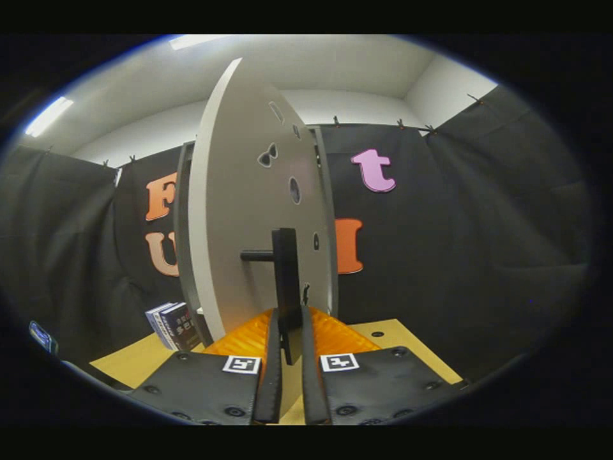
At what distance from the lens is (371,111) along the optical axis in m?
1.84

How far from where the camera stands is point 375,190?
951mm

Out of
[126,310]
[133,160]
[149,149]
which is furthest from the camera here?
[149,149]

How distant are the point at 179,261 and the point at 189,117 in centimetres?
213.1

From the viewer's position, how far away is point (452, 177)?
0.88 meters

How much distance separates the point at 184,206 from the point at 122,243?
92.1 cm

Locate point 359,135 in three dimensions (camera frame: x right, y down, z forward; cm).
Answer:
(29.5, -58.1, 99.6)

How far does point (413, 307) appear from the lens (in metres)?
0.92

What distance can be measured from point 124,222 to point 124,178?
39.8 centimetres

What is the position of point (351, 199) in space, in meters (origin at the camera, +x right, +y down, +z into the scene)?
(0.211, -0.166, 0.952)

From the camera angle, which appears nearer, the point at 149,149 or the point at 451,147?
the point at 451,147

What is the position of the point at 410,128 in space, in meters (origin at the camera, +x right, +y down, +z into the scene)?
(0.642, -0.711, 1.013)

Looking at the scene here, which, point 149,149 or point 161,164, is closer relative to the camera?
point 161,164

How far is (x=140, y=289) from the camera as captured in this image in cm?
90.2

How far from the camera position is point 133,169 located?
1.03m

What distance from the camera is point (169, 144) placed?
1.63 metres

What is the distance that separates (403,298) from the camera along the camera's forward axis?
929 mm

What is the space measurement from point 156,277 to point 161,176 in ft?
2.26

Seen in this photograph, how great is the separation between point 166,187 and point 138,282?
0.67m

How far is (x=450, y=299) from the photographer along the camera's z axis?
0.86 meters

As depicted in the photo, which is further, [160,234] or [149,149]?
[149,149]

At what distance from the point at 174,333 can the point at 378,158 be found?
1291mm

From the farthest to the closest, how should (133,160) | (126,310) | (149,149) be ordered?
(149,149) > (133,160) > (126,310)
